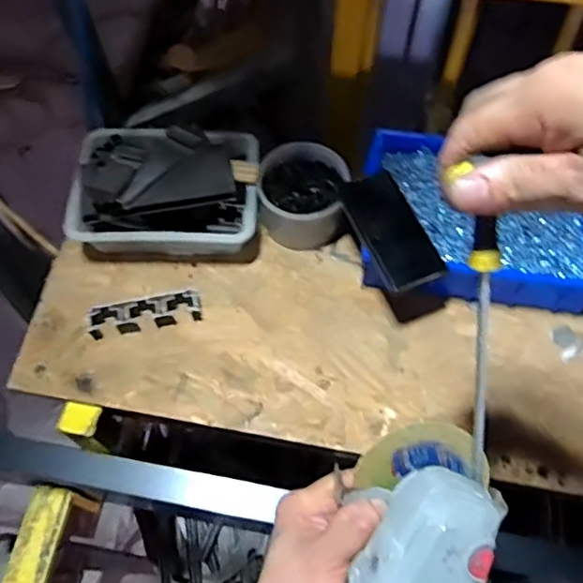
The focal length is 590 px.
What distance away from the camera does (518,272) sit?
2.366ft

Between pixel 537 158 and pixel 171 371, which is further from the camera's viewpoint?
pixel 171 371

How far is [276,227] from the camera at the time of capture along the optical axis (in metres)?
0.823

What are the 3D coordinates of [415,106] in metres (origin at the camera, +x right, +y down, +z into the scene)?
(0.200, -0.298, 0.958)

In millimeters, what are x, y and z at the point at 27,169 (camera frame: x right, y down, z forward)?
(-900, -417, 2028)

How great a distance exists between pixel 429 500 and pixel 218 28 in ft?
2.368

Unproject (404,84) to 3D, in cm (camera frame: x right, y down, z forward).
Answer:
(18.0, -33.0, 94.9)

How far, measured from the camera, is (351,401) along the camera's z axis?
715 millimetres

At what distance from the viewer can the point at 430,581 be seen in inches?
13.18

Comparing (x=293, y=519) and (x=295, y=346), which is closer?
(x=293, y=519)

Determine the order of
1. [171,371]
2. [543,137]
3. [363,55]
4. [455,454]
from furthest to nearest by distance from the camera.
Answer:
[363,55]
[171,371]
[455,454]
[543,137]

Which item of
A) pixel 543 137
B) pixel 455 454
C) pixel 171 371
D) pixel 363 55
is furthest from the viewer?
pixel 363 55

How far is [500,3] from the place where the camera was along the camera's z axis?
768mm

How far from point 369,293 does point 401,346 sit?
3.08 inches

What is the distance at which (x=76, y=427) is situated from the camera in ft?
2.309

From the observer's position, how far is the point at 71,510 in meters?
0.710

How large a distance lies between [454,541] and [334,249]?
517 mm

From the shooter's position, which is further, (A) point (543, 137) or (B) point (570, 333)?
(B) point (570, 333)

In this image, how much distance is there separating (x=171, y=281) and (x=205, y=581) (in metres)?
0.690

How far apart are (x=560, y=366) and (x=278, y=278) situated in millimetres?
370

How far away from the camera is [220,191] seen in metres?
0.723

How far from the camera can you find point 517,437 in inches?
27.39

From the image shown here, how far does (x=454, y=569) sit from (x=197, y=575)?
3.119 feet
